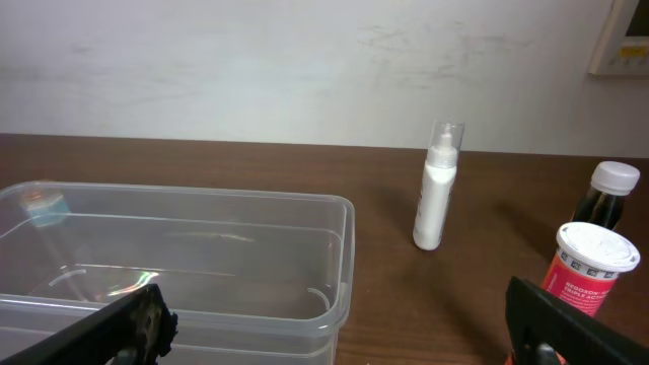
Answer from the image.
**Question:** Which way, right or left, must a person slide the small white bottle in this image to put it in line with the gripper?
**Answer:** Left

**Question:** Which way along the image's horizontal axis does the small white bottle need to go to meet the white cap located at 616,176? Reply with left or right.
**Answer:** Right

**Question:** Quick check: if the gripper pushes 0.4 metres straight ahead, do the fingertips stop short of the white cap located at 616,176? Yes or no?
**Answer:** No

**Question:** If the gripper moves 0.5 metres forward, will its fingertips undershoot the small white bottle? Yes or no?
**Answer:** No

